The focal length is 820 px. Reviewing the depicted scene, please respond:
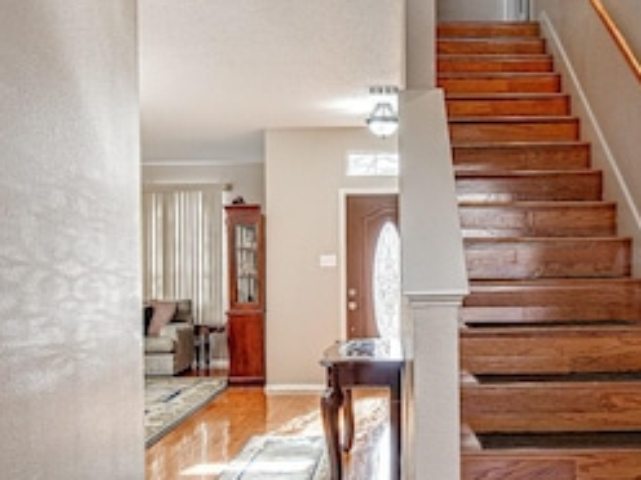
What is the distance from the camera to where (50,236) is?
272 centimetres

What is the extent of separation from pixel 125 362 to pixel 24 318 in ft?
3.24

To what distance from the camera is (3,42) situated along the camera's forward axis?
8.03 feet

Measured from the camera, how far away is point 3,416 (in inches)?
92.5

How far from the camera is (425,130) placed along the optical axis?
244cm

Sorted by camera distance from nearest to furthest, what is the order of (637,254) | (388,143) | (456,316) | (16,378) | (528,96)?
(456,316)
(16,378)
(637,254)
(528,96)
(388,143)

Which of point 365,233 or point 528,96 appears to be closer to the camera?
point 528,96

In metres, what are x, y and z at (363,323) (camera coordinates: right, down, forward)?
(0.44, 0.84, 7.97)

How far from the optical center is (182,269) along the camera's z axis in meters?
9.99

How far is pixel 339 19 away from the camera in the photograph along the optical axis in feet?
15.6

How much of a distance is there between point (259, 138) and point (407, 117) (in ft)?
20.1

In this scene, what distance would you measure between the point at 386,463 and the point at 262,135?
4607 mm

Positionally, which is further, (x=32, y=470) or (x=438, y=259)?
(x=32, y=470)

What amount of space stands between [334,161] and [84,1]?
500 cm

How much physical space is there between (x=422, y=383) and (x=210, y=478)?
2809mm

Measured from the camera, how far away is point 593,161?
3.87 meters

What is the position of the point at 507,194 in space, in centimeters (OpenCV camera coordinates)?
(88, -20, 374)

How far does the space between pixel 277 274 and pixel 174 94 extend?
2194mm

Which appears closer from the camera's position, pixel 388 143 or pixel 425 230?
pixel 425 230

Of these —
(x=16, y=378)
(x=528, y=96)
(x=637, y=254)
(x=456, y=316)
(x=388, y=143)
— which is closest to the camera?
(x=456, y=316)

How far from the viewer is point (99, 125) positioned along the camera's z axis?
3.22 m

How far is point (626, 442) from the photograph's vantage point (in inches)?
98.3

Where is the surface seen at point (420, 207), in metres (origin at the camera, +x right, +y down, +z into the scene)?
(0.27, -0.08, 2.17)
